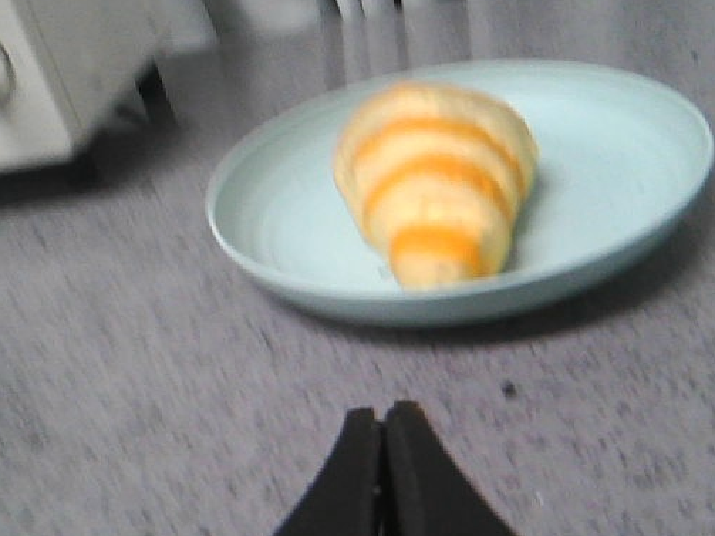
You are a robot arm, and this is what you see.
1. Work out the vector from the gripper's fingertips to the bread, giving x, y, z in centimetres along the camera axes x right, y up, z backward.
(1.6, 7.1, -13.4)
